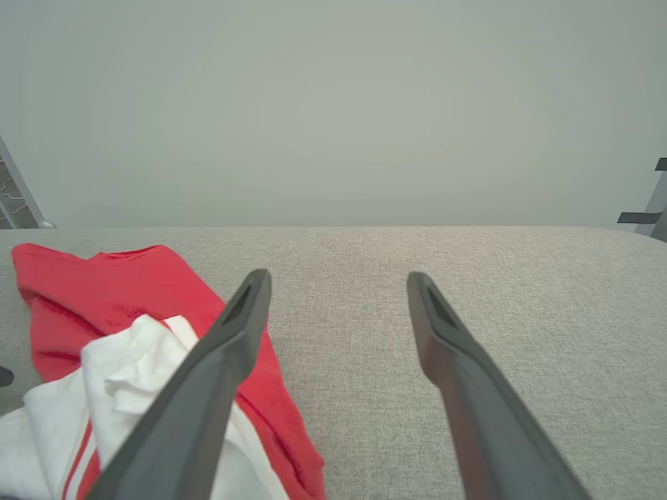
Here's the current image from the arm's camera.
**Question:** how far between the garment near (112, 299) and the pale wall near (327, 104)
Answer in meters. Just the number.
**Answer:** 0.412

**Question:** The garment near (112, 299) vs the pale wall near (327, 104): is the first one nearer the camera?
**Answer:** Yes.

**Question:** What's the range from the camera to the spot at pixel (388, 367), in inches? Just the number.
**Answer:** 8.8

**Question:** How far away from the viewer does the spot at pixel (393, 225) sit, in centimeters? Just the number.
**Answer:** 62.1

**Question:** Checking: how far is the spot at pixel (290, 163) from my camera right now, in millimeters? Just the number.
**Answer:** 583

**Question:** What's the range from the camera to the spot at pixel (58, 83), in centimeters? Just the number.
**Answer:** 55.8

